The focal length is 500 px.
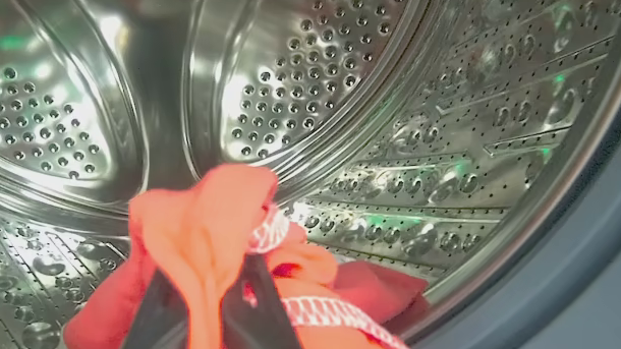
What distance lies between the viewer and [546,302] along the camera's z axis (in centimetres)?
13.9

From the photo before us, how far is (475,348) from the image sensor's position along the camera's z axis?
15.0cm

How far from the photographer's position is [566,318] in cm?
13.3

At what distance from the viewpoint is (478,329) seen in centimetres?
15.1
